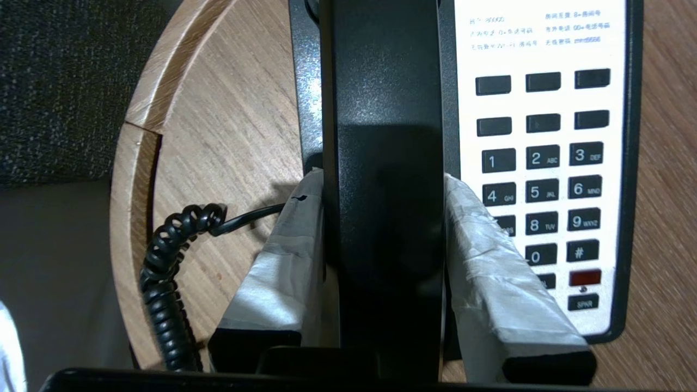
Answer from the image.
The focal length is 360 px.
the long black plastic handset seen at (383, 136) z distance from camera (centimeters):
11.5
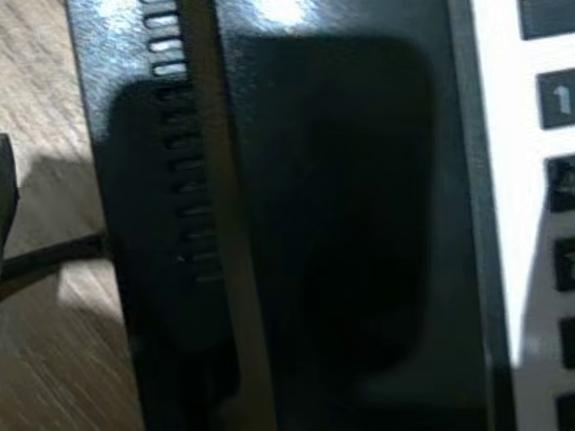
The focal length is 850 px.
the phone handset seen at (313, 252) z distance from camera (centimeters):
11.8
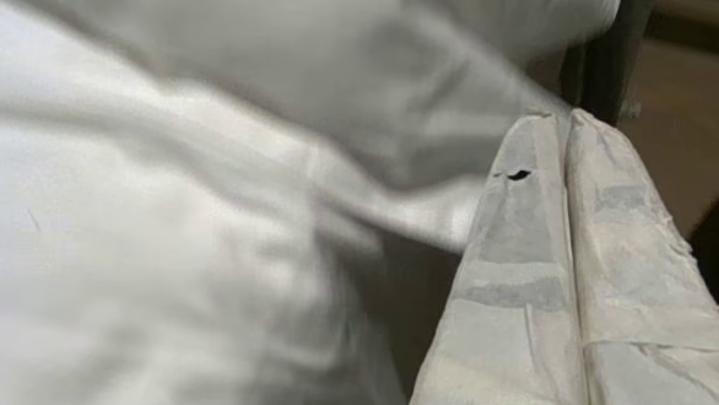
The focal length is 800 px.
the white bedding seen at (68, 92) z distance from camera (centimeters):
25.6
